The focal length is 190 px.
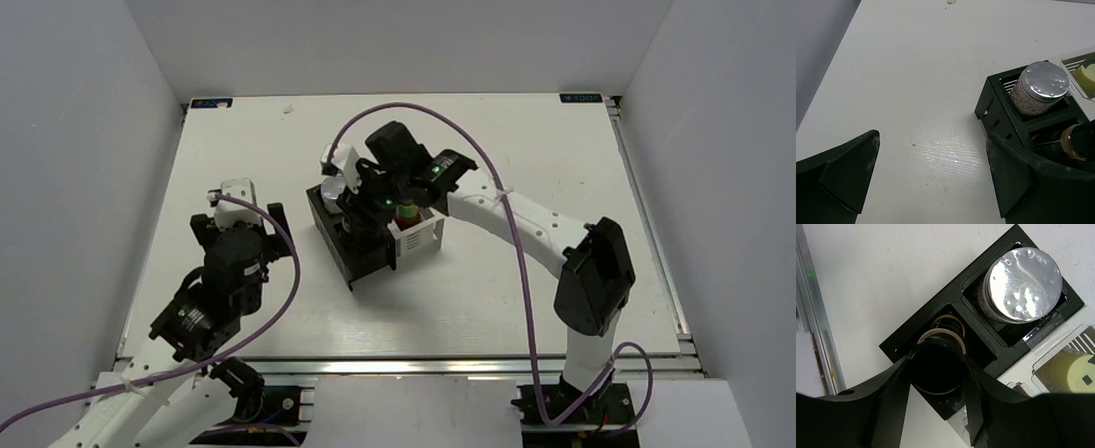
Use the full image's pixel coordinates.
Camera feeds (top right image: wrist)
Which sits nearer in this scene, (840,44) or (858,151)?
(858,151)

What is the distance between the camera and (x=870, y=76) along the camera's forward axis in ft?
1.49

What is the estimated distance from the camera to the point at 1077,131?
0.679 feet

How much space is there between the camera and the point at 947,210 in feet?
1.11

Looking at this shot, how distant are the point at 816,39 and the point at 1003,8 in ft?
1.67

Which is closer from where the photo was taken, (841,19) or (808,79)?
(808,79)

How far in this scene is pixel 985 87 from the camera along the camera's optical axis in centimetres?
32.1

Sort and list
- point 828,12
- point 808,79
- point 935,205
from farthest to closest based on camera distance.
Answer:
point 828,12 → point 808,79 → point 935,205

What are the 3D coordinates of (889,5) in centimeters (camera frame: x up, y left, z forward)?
(31.4, 16.5, 56.0)

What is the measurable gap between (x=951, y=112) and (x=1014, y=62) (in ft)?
0.68

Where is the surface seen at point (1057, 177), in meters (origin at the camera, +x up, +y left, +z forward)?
(-0.021, -0.035, 0.062)

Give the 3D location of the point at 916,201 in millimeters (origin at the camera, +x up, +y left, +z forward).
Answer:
(-161, 53, 343)

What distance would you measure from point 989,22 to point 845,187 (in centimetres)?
55.0

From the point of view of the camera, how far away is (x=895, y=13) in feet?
1.79

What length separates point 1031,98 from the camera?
9.80 inches

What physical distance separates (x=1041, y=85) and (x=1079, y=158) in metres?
0.09

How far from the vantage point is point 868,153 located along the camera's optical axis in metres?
0.13

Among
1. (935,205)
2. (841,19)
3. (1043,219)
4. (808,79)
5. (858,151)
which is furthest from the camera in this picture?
(841,19)

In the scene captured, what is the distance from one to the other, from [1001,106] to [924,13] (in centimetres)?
40.4

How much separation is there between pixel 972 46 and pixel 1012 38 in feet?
0.36

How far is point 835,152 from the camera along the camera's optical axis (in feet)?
0.31

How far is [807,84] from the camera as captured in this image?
0.45 metres
